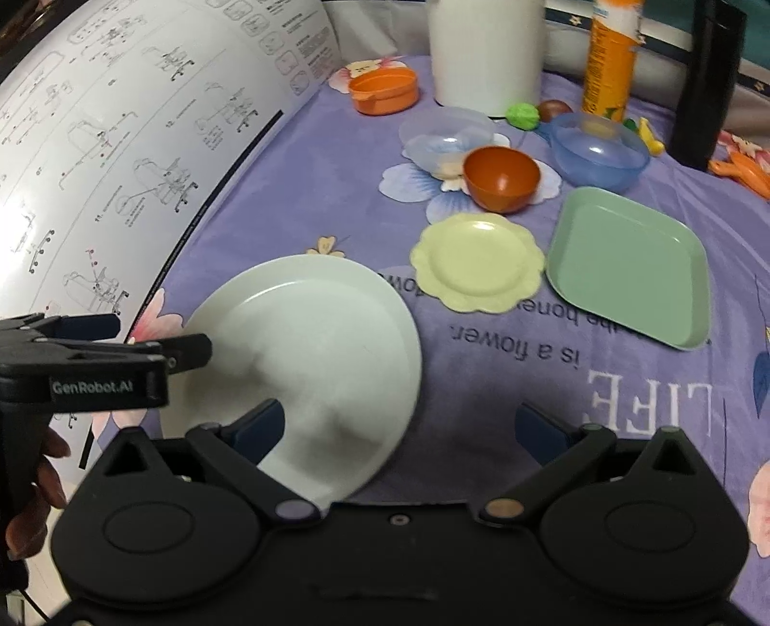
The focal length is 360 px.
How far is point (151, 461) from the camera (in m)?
0.06
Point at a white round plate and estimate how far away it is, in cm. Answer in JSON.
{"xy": [314, 333], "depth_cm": 23.3}
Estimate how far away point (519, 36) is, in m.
0.28
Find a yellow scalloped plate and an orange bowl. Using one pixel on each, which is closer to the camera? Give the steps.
Yellow scalloped plate: at (485, 261), depth ~ 25.3 cm
Orange bowl: at (501, 176), depth ~ 28.3 cm
Compare the depths: 25.3 < 28.3
Closer to the camera: yellow scalloped plate
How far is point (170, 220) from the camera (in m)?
0.34
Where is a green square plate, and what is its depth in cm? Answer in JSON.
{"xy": [626, 264], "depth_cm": 23.9}
